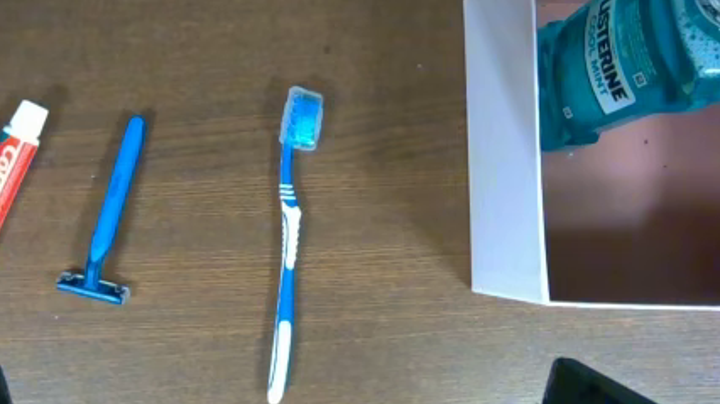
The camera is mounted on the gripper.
If the photo were flipped vertically, which side would the mouthwash bottle at pixel (x=646, y=54) be on, left or right?

right

Which side of the frame should the arm head for if it wants to touch the mouthwash bottle at pixel (x=646, y=54): right or left?

right

